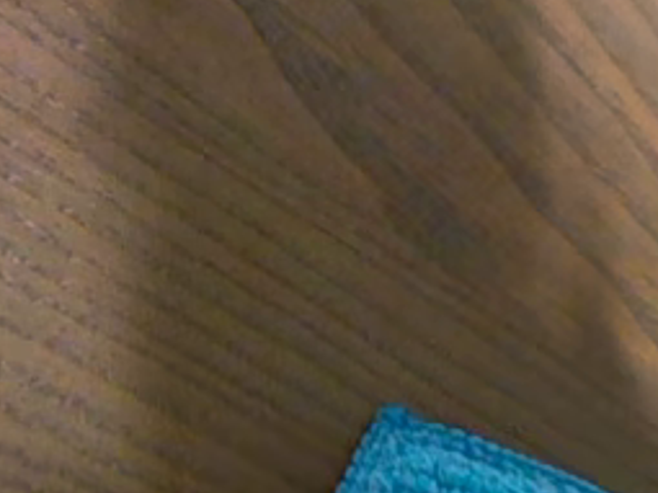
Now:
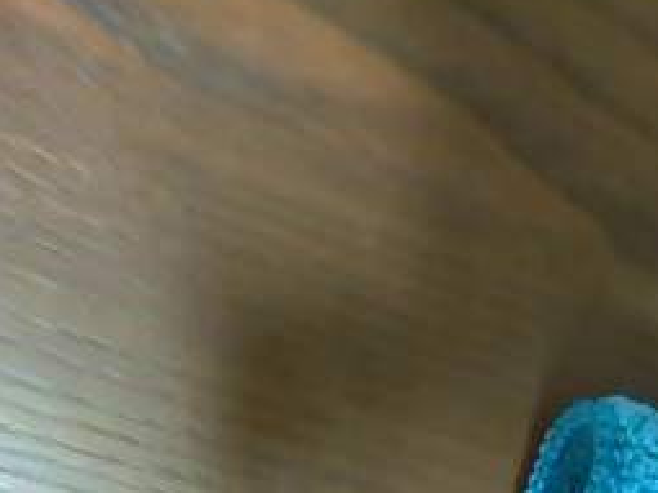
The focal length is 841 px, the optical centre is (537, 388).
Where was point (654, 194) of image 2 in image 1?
[450, 174]
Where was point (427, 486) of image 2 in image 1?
[103, 458]
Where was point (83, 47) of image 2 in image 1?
out of view
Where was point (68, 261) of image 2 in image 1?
out of view
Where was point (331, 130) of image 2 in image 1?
out of view
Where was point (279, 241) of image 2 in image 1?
out of view
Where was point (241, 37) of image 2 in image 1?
out of view
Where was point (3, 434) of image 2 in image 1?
out of view
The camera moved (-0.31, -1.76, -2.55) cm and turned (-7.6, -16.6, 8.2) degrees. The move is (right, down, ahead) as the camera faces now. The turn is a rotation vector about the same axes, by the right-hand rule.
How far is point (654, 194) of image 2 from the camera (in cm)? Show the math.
In image 1: (450, 174)
Lens distortion: small
Without the rotation = (450, 174) rotated by (7.6, 16.6, -8.2) degrees = (657, 46)
Shift in y = 46 - 194 = -148 px
Pixels from centre = 46 - 388 = -342 px
Depth = (focal length × move down - pixels from centre × move ahead) / shift = (841 × (-1.76) - (-342) × (-2.55)) / (-148) = (-1480.16 - 872.1) / (-148) = -2352.26 / (-148) = 15.9 cm
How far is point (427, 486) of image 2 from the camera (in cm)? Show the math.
In image 1: (103, 458)
Lens distortion: small
Without the rotation = (103, 458) rotated by (7.6, 16.6, -8.2) degrees = (384, 383)
Shift in y = 383 - 486 = -103 px
Pixels from centre = 383 - 388 = -5 px
Depth = (focal length × move down - pixels from centre × move ahead) / shift = (841 × (-1.76) - (-5) × (-2.55)) / (-103) = (-1480.16 - 12.75) / (-103) = -1492.91 / (-103) = 14.5 cm
